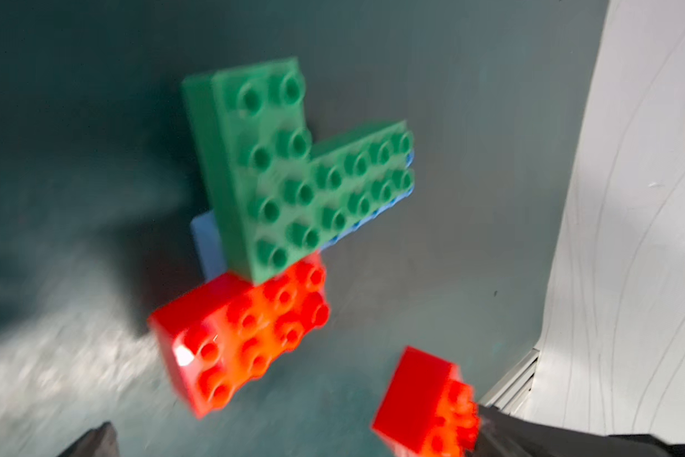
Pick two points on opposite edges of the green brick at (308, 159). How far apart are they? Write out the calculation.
Physical span ≈ 5.8 cm
Edges: (283, 59), (328, 239)
Apparent span = √((328 − 283)² + (239 − 59)²) = 186 px
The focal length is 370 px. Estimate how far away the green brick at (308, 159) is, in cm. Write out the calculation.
Distance from the camera = focal length × physical span / apparent span = 370 × 5.8 / 186 = 11.5 cm
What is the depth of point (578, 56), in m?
0.456
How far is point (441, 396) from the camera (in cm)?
13.7
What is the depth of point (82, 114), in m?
0.111
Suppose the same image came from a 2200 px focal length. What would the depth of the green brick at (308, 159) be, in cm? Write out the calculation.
Distance from the camera = focal length × physical span / apparent span = 2200 × 5.8 / 186 = 68.6 cm
